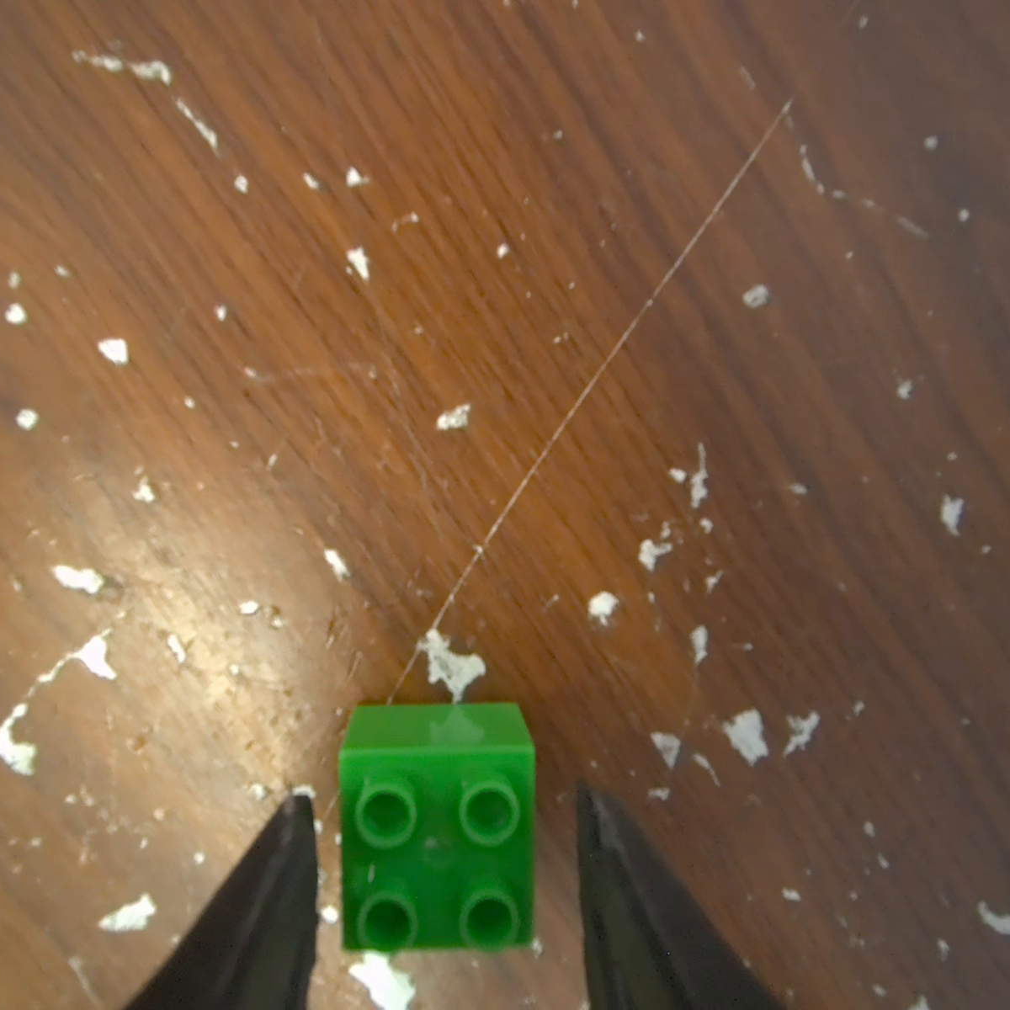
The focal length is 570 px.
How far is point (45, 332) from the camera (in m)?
0.10
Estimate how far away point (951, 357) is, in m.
0.11
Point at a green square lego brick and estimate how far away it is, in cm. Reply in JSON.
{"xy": [434, 766], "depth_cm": 9.0}
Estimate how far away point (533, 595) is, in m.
0.11
